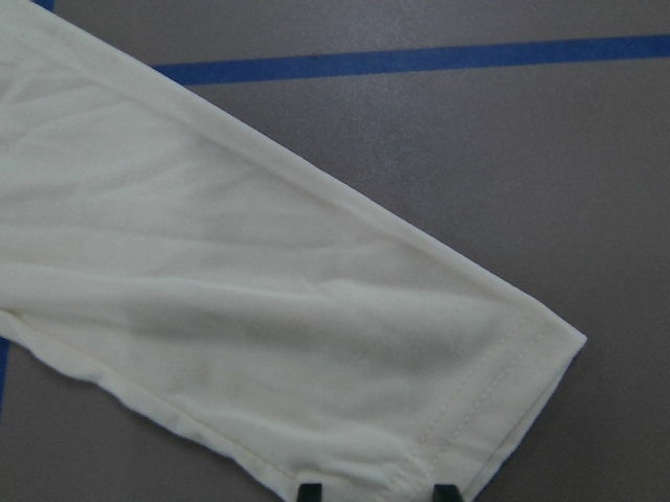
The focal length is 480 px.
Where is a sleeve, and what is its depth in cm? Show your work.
Location: (192, 271)
Endpoints: (146, 415), (299, 158)
Size in the image = sqrt((299 - 146)^2 + (415 - 158)^2) = 299 px
Real size ≈ 10.8 cm
Depth = focal length * real size / size in the image = 480 * 10.8 / 299 = 17.3 cm
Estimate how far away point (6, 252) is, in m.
0.183
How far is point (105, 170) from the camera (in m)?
0.189
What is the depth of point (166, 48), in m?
0.202
